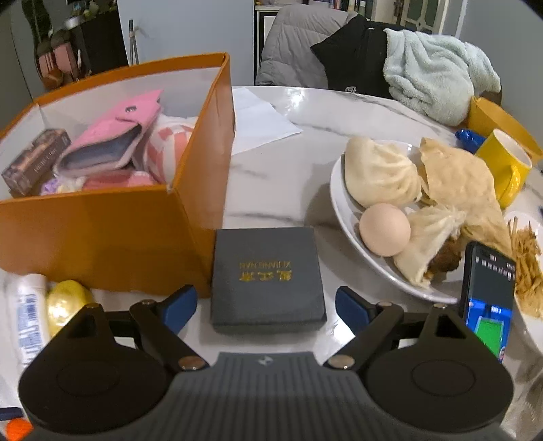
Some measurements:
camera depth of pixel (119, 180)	7 in.
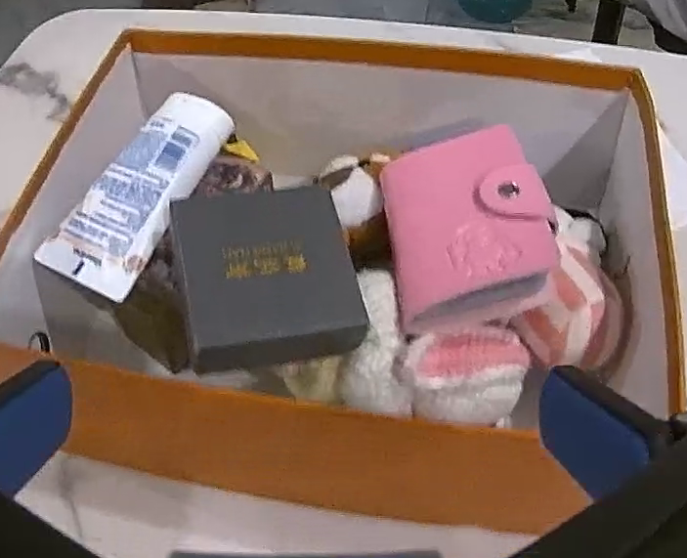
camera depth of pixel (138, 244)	13 in.
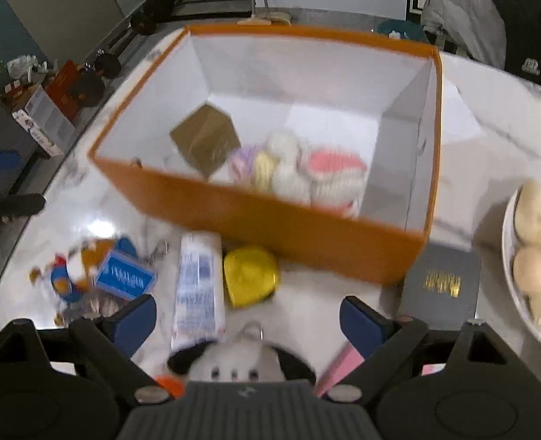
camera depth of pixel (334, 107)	15 in.
